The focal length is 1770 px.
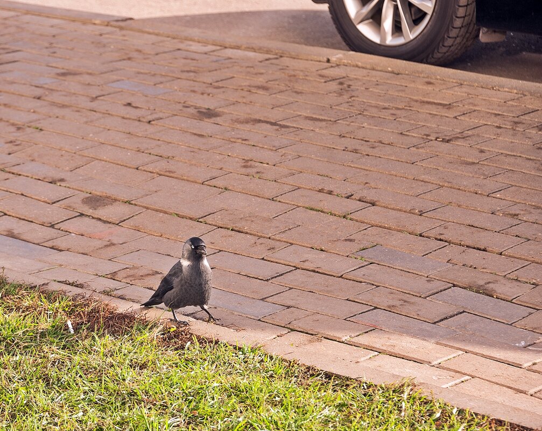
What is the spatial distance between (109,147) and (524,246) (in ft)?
13.7

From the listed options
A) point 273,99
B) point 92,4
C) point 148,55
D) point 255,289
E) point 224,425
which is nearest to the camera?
point 224,425

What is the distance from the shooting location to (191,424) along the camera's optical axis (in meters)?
6.34

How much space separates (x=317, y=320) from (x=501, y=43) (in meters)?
10.2

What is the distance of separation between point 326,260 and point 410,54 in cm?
666

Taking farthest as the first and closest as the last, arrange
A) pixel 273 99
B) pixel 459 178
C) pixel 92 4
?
pixel 92 4, pixel 273 99, pixel 459 178

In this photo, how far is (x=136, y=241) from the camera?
32.5ft

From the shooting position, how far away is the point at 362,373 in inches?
269

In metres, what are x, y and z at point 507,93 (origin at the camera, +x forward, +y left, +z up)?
(14.48, -1.94, 1.00)

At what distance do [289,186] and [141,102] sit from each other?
3.53 meters

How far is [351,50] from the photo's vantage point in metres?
16.7

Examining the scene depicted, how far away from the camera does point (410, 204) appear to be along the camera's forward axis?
34.9 ft

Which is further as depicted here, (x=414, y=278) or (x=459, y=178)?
(x=459, y=178)

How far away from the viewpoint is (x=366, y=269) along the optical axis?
9.05 metres

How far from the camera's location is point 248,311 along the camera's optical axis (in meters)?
8.13

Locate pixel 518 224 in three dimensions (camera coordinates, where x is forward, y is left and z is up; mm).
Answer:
(10008, -1399, -52)

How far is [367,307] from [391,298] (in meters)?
0.21

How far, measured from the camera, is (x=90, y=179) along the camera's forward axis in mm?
11609

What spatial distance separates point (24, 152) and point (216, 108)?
6.93ft

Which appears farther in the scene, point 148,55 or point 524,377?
point 148,55

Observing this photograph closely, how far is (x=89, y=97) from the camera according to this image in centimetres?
1478

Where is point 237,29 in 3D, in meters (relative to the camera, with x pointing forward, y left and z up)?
(19.39, 0.37, 2.04)

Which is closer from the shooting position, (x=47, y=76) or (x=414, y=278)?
(x=414, y=278)
